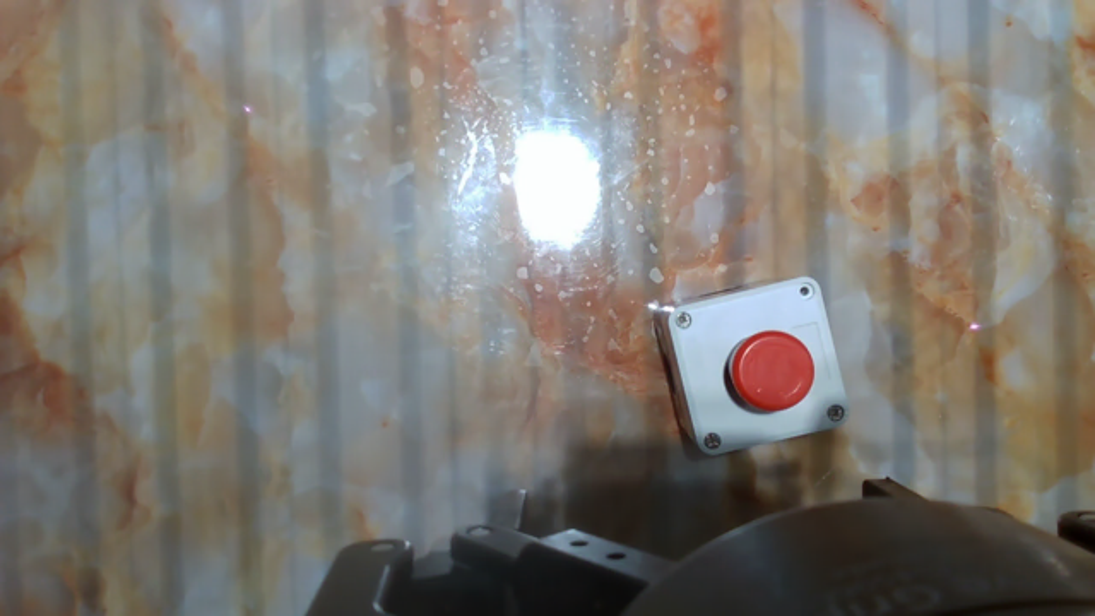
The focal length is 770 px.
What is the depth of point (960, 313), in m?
0.43
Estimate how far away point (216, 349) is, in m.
0.43
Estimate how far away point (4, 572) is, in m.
0.43
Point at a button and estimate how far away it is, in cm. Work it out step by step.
Position in the image: (770, 360)
Opposite edges: (731, 371), (813, 371)
Size in the image = 813 - 731 = 82 px
Actual size ≈ 3.5 cm
Distance from the camera = focal length * actual size / size in the image = 770 * 3.5 / 82 = 32.9 cm
